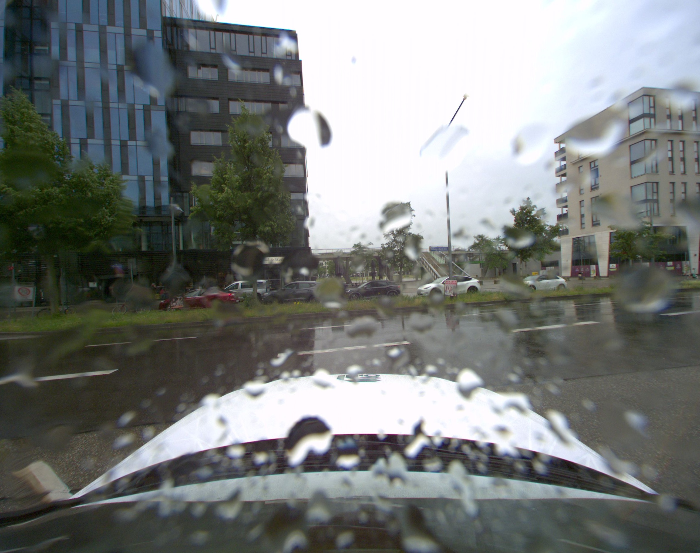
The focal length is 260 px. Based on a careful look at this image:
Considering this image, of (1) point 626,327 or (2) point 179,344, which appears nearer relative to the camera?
(1) point 626,327

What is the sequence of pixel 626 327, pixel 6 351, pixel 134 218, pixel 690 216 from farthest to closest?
pixel 690 216 → pixel 134 218 → pixel 6 351 → pixel 626 327

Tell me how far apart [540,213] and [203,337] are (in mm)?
20226

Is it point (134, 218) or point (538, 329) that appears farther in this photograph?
point (134, 218)

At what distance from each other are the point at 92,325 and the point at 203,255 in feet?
58.2

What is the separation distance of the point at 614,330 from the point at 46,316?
2311 cm

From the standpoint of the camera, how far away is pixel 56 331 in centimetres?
1034

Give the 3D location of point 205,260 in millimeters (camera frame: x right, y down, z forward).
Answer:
(-15297, -1427, 26851)

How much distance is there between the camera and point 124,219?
46.9ft

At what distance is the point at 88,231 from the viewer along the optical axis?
45.7 ft

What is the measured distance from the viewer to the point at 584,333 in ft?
20.6

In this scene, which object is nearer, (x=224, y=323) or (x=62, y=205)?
(x=224, y=323)

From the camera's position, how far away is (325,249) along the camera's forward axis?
53155 mm

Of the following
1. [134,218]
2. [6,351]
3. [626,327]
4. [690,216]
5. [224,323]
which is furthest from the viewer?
[690,216]

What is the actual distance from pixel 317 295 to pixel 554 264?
168 ft

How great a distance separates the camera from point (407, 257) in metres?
15.7

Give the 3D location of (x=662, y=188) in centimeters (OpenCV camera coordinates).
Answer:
(4138, -1149, 3527)

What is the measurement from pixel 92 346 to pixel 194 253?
18285mm

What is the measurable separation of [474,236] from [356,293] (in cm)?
7170

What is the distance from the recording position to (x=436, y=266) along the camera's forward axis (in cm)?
4015

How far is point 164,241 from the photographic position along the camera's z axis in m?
26.5

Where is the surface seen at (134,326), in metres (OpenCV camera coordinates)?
(-9.03, 2.08, 10.71)

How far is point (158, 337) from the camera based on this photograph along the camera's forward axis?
10977 millimetres
